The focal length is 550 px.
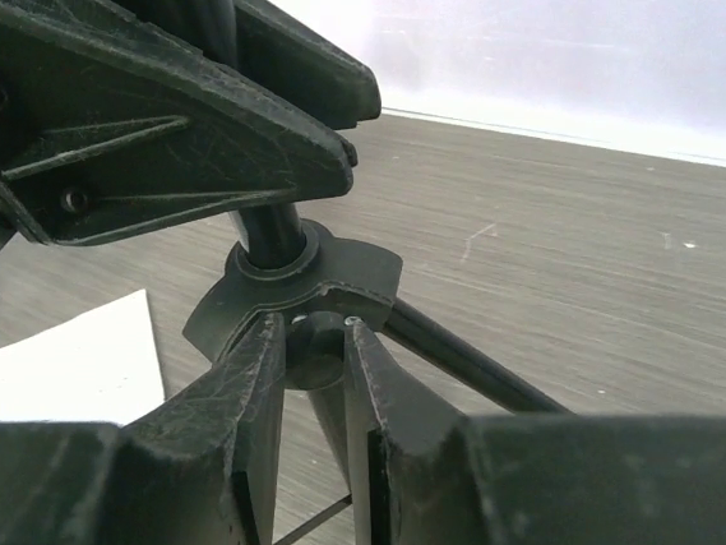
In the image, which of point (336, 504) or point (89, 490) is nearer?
point (89, 490)

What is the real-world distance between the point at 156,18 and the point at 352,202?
1.469 ft

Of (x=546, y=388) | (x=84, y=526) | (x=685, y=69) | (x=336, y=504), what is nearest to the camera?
(x=84, y=526)

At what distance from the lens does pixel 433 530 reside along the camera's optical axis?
0.156ft

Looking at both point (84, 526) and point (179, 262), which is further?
point (179, 262)

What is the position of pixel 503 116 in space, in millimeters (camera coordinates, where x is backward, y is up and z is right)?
(-603, 168, 150)

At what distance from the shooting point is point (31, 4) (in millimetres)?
95

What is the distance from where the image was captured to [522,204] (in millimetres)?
517

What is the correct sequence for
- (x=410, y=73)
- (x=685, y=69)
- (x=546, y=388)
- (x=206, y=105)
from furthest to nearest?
(x=410, y=73) > (x=685, y=69) > (x=546, y=388) > (x=206, y=105)

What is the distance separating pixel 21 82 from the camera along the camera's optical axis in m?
0.114

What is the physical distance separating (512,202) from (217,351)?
0.418 m

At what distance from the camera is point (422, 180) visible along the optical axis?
0.559m

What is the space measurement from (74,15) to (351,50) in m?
0.594

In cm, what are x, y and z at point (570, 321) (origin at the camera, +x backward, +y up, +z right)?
(-42.9, -3.7, 15.7)

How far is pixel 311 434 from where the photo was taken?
398 millimetres

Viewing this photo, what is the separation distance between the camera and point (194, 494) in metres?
0.047

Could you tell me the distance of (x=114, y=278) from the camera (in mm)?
534

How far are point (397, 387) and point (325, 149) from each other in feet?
0.167

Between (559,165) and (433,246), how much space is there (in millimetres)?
156

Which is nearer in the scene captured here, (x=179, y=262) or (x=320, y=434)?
(x=320, y=434)

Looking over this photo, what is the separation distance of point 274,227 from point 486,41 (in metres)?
0.495

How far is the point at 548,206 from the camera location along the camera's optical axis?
510 mm

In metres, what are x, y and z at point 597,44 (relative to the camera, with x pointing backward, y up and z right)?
(-0.515, 0.209, 0.214)
